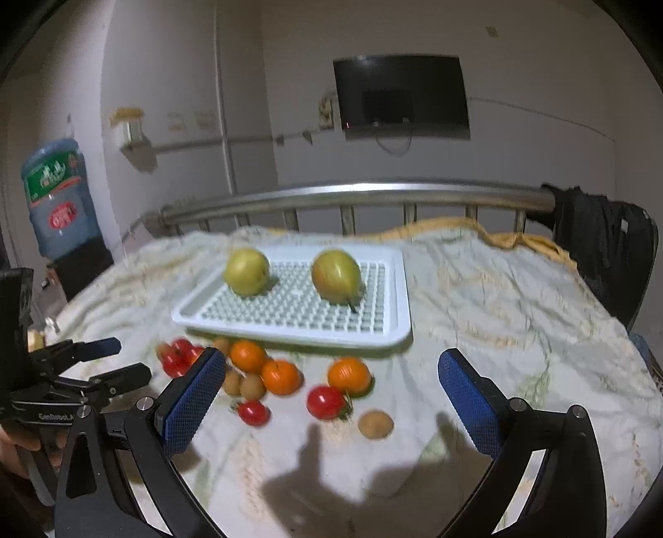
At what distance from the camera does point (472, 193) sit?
1.515ft

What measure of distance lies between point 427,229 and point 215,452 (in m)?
0.528

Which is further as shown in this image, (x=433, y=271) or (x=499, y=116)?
(x=499, y=116)

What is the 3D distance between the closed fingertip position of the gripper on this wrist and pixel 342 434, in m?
0.111

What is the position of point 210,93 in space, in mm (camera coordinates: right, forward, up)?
(-564, 878, 871)

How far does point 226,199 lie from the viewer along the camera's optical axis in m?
0.610

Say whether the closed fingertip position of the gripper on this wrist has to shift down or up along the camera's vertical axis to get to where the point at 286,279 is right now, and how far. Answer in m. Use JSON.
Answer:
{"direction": "up", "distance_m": 0.032}

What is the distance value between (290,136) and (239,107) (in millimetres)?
428

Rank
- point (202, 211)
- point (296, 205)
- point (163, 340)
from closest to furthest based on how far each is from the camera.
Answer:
point (163, 340), point (296, 205), point (202, 211)

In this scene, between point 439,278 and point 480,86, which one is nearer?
point 439,278

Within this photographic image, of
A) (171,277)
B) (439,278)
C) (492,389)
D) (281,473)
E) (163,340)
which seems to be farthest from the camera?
(171,277)

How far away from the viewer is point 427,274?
0.387 meters

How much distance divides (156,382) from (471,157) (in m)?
1.679

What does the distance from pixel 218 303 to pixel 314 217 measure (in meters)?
1.344

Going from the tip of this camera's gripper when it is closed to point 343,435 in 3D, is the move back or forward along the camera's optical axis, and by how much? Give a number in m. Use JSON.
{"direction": "forward", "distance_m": 0.054}

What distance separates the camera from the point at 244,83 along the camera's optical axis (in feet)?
3.586

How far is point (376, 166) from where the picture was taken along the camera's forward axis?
1.440 meters

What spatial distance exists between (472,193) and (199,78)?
1.192 metres

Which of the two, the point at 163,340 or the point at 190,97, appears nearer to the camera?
the point at 163,340

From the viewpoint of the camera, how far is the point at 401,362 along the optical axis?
250 mm

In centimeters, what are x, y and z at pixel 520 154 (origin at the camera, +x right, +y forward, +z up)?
(117.2, 110.5, 75.5)

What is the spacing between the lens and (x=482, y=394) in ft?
0.224

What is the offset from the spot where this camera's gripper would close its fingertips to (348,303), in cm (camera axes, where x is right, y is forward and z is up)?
(2.4, 20.9, 0.0)

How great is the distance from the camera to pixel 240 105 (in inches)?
43.88

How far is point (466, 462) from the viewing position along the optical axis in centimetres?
13.7

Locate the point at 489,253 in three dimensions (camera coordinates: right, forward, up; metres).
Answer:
(0.280, 0.384, 0.041)

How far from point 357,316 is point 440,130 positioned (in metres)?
1.419
